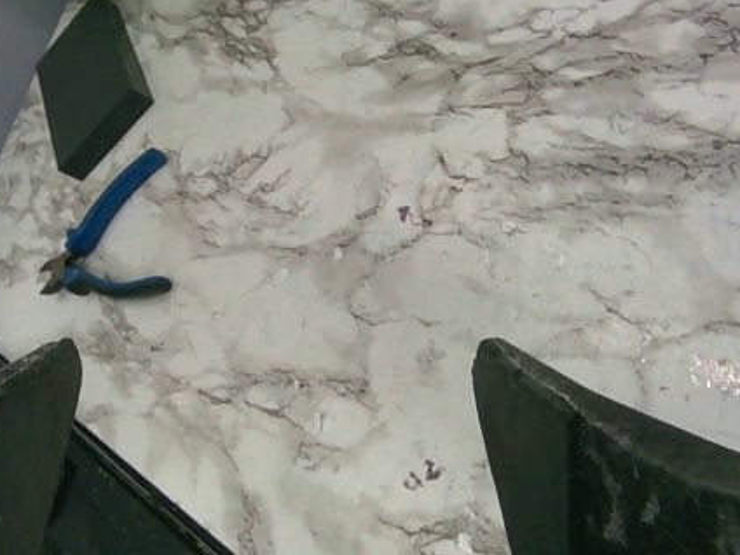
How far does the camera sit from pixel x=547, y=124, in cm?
34.5 cm
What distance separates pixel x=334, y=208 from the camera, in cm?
40.5 cm
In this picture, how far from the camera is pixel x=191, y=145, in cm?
50.0 cm
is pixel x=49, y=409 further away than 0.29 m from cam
No
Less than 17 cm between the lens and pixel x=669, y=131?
No
